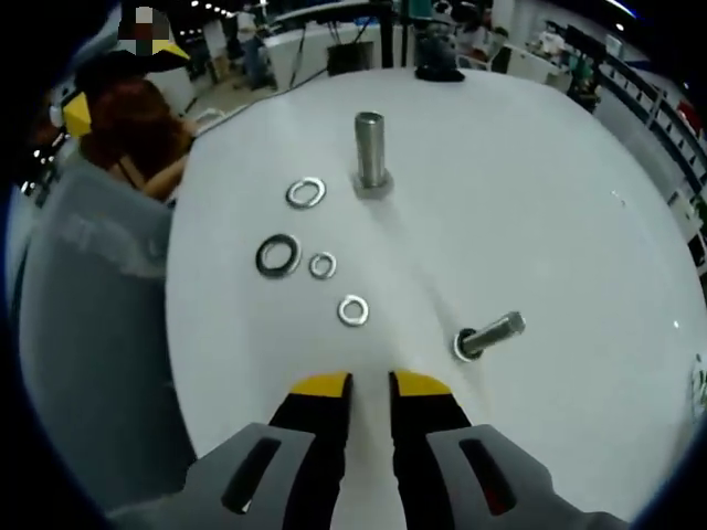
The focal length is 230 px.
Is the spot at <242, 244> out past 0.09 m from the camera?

yes

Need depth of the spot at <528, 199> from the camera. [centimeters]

17.5

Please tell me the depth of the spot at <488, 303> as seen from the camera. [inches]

5.4

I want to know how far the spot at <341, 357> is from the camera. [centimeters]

12.9

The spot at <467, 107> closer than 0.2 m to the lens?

no

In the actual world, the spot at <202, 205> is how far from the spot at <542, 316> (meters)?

0.321

